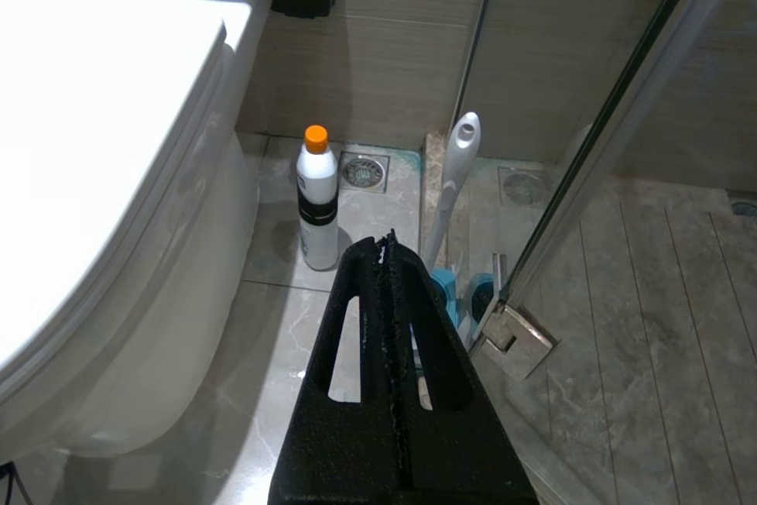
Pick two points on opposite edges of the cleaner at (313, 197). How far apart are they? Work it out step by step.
Physical size ~ 5.9 cm
Endpoints: (298, 198), (337, 197)
Apparent size = sqrt((337 - 298)**2 + (198 - 197)**2) = 39 px
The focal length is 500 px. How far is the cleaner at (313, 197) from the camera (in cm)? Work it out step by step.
Depth = focal length * physical size / apparent size = 500 * 5.9 / 39 = 75.6 cm
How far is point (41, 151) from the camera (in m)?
0.427
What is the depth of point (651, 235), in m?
0.330
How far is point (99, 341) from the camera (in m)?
0.410
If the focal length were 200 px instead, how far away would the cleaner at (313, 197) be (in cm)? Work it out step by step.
Depth = focal length * physical size / apparent size = 200 * 5.9 / 39 = 30.3 cm
